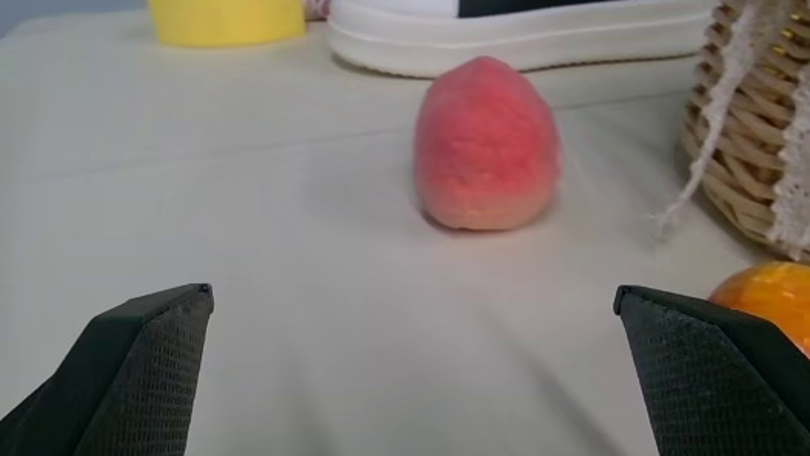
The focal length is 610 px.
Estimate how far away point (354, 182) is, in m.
0.294
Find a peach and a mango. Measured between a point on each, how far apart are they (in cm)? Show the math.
Peach: at (487, 145), depth ~ 22.4 cm
Mango: at (790, 315), depth ~ 15.0 cm
Difference in the image plane ~ 8.3 cm
Depth difference = 22.4 - 15.0 = 7.4 cm
Total distance = sqrt(difference in the image plane**2 + depth difference**2) = sqrt(8.3**2 + 7.4**2) = 11.1 cm
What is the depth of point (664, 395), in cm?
8.8
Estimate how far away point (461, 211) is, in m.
0.238
